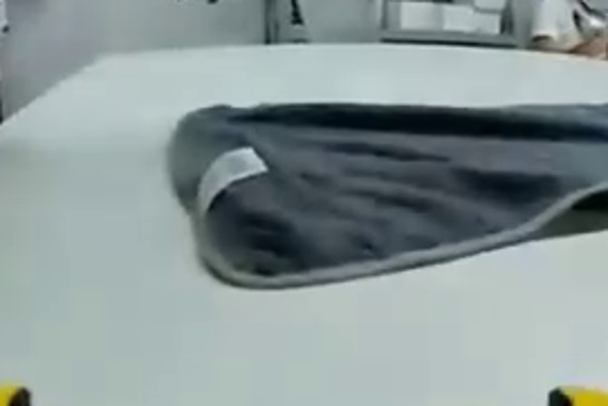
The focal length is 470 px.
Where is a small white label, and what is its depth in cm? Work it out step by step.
Pixel: (243, 162)
Opposite edges: (197, 194), (257, 154)
Span in pixels = √((257 − 197)² + (194 − 154)²) = 72 px
Real span ≈ 4.4 cm
Distance from the camera = focal length × real span / span in pixels = 470 × 4.4 / 72 = 28.7 cm
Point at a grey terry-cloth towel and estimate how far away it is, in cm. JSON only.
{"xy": [299, 191], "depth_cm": 29.1}
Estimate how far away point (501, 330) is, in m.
0.194
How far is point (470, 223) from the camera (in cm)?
27.4
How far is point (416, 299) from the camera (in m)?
0.219
